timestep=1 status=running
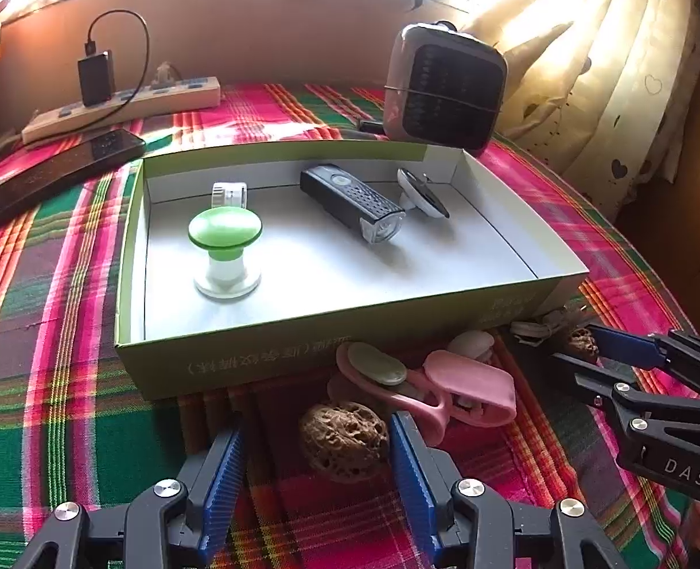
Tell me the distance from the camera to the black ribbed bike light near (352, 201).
about 0.197 m
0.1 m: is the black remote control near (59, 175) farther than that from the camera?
yep
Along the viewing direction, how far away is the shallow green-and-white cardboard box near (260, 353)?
about 0.117 m
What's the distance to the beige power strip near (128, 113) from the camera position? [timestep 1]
about 0.317 m
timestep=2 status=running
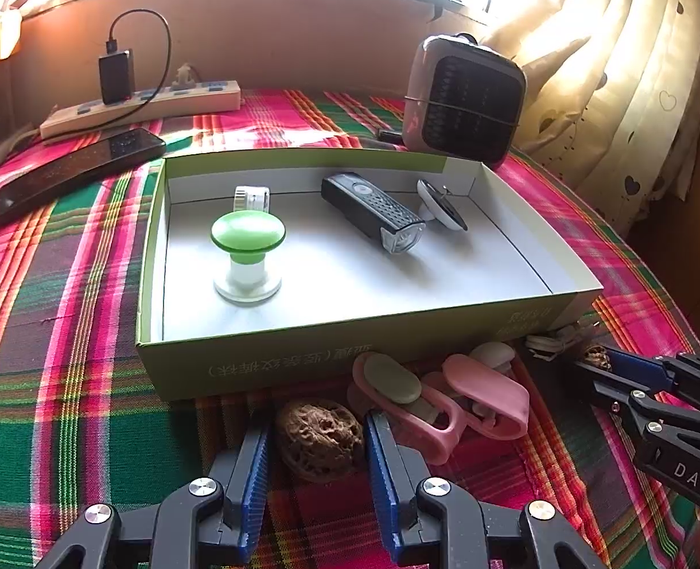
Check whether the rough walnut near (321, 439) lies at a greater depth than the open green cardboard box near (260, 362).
nope
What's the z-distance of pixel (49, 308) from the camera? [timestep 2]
about 0.135 m
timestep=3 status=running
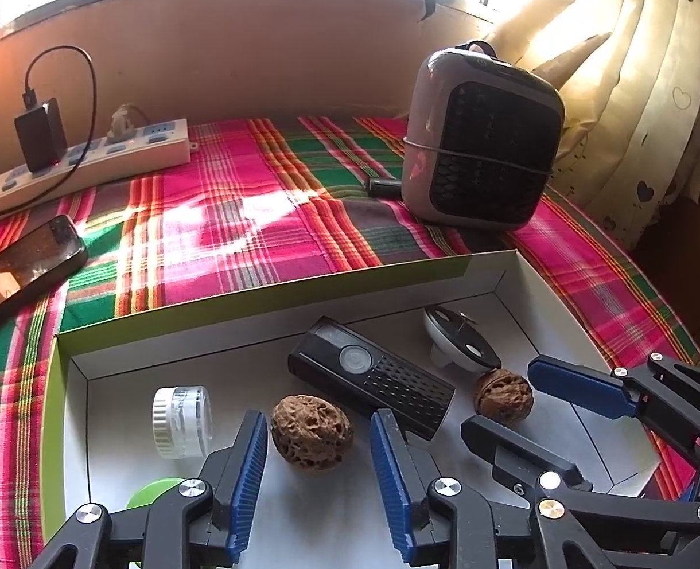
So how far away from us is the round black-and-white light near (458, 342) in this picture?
about 0.150 m
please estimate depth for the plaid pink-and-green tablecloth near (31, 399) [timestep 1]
about 0.100 m
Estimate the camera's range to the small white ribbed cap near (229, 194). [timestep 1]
about 0.178 m
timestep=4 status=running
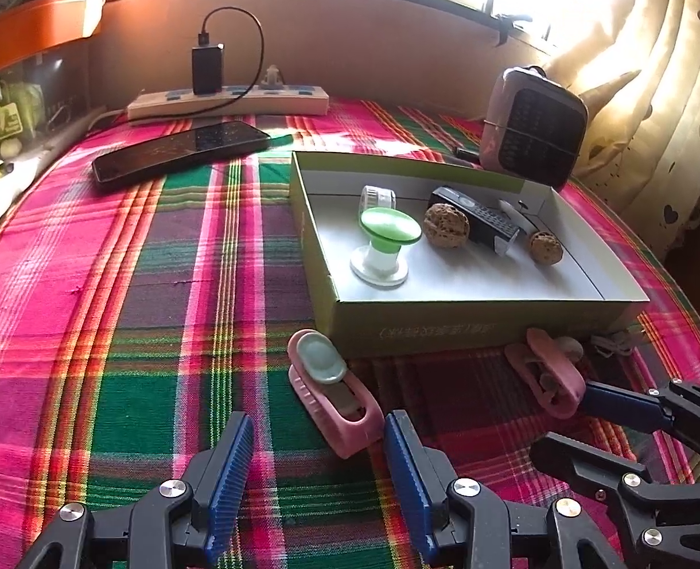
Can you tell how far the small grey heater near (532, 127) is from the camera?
about 0.315 m
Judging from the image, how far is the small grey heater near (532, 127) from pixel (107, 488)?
about 0.438 m
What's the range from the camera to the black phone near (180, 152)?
about 0.265 m
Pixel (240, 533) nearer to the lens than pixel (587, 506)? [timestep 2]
yep
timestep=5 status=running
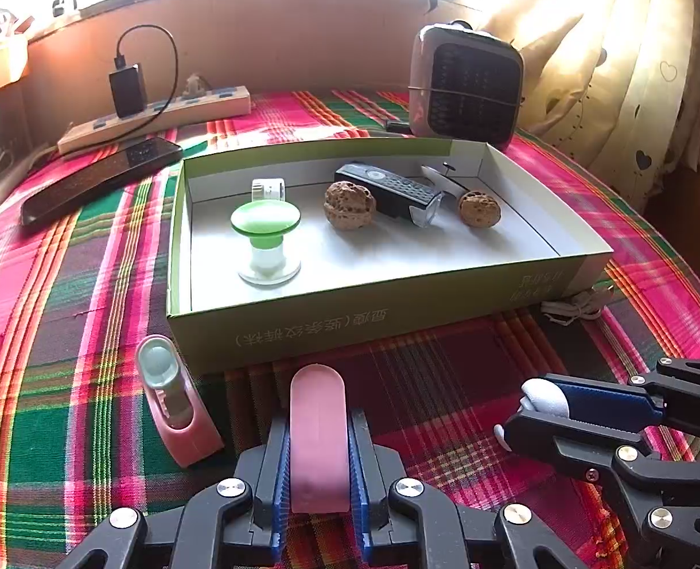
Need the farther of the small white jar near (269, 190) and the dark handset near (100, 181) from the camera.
the dark handset
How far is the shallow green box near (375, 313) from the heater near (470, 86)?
about 0.283 m
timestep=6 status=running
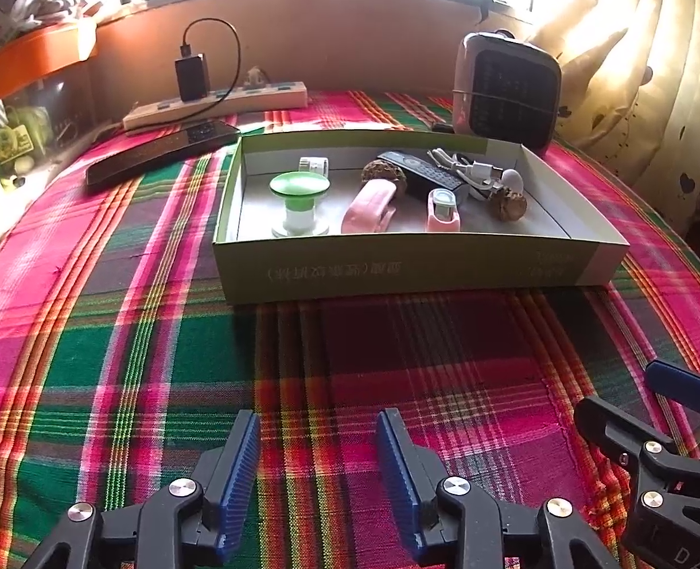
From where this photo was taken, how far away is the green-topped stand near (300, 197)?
about 0.179 m
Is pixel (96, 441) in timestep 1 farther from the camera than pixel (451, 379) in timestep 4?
nope
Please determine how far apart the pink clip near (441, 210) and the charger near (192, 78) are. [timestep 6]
about 0.402 m
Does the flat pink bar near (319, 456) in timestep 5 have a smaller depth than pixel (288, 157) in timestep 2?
yep
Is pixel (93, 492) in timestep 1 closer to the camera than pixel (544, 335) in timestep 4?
yep
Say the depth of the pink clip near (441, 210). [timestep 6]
about 0.199 m
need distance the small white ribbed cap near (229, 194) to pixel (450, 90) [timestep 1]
about 0.241 m
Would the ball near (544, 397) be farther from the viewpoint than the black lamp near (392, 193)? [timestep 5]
nope
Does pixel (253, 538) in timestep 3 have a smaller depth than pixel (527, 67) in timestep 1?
yep
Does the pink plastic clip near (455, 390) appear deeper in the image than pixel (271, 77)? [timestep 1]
nope
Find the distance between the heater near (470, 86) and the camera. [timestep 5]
about 0.296 m
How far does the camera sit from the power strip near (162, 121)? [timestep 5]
about 0.355 m
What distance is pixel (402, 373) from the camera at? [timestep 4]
about 0.157 m
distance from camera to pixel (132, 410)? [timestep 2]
about 0.112 m
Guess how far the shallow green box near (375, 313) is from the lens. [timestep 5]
about 0.138 m
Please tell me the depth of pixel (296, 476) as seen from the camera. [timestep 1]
about 0.110 m
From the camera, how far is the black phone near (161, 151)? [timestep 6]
about 0.291 m
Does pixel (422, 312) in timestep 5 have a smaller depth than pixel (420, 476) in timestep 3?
nope
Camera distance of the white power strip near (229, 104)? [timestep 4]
about 0.375 m
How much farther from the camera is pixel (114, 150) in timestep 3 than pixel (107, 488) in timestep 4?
0.166 m
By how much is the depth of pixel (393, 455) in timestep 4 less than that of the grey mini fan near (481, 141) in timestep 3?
0.116 m
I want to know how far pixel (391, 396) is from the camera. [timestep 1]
about 0.117 m
